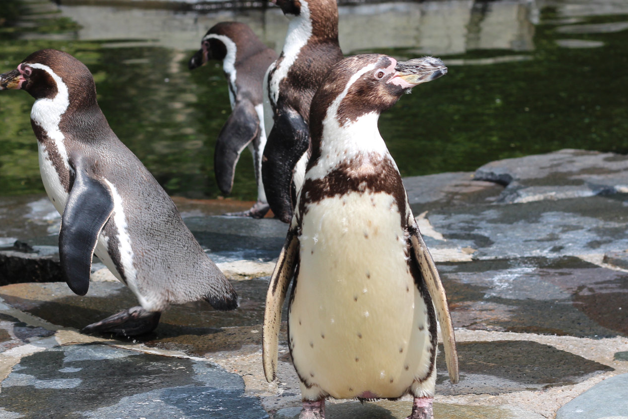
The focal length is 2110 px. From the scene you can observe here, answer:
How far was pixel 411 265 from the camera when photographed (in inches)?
213

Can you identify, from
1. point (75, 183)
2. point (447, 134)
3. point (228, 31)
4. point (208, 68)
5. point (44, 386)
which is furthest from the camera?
point (208, 68)

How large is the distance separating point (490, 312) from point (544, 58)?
14.6 metres

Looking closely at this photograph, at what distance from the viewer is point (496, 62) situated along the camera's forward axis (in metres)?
21.5

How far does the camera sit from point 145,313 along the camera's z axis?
7.45 meters

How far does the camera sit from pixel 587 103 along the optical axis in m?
18.1

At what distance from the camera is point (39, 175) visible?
14605 millimetres

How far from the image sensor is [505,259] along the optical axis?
8.87 metres

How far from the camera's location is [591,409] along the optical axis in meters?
5.63

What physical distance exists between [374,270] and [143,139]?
10900mm

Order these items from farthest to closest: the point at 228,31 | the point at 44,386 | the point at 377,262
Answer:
the point at 228,31 > the point at 44,386 > the point at 377,262

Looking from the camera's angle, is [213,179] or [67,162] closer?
[67,162]

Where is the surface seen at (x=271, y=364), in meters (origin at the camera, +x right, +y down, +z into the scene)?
(-0.11, 0.40, 5.49)

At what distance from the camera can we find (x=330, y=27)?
31.6 ft

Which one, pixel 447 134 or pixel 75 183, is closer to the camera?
pixel 75 183

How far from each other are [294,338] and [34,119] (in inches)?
103

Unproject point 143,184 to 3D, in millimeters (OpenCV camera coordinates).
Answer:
(-642, -95, 7937)

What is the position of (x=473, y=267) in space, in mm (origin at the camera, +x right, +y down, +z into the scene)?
(651, 235, 8617)

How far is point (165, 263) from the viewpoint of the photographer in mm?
7663

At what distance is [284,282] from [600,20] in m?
20.9

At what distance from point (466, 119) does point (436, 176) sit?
13.6ft

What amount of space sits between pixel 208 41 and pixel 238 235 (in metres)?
2.91

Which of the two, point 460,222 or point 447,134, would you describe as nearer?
point 460,222
